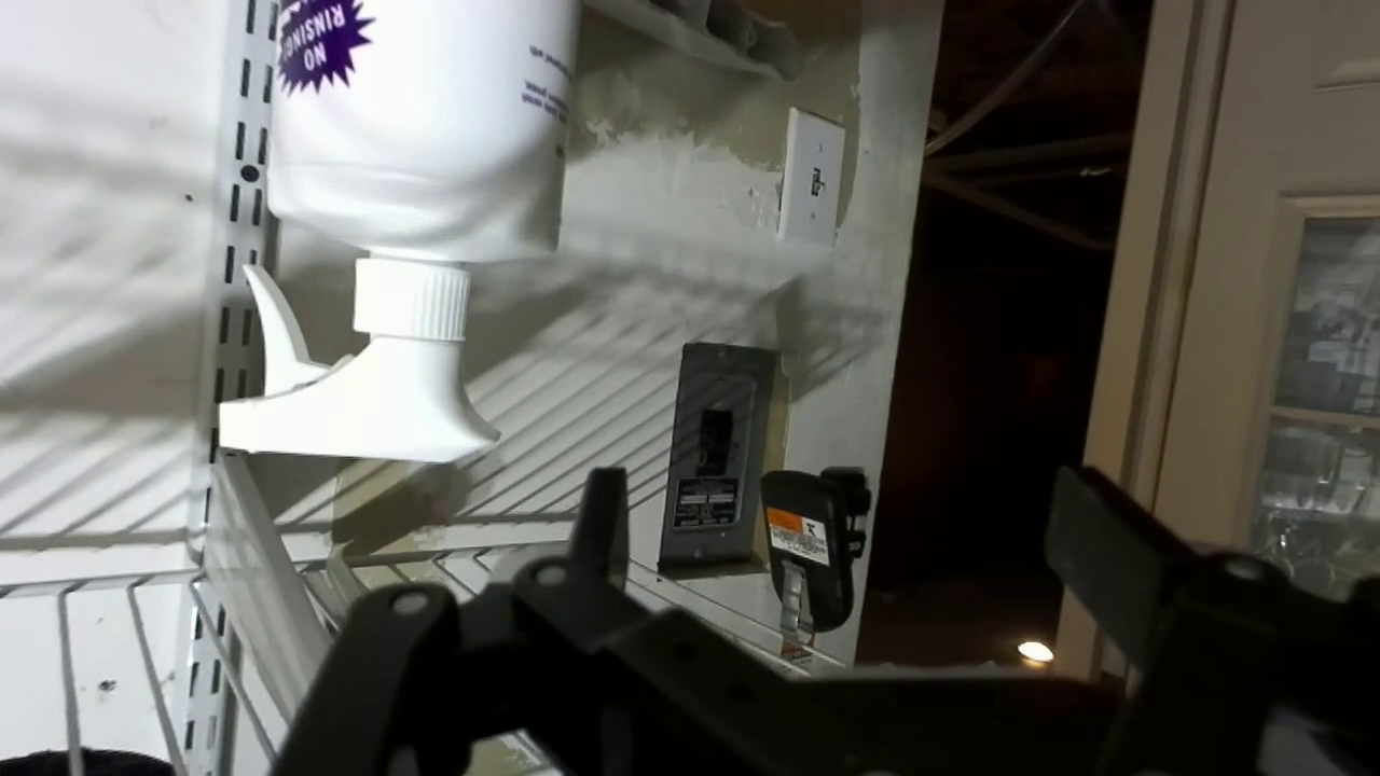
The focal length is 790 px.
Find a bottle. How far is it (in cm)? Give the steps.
Pixel: (424, 84)
Endpoints: (269, 203), (556, 247)
Size in pixels = √((556 - 269)² + (247 - 203)²) = 290 px
True size ≈ 7.6 cm
Depth = focal length · true size / size in pixels = 790 · 7.6 / 290 = 20.7 cm
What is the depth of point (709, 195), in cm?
61.5
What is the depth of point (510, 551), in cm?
54.6
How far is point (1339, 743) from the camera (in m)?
0.11
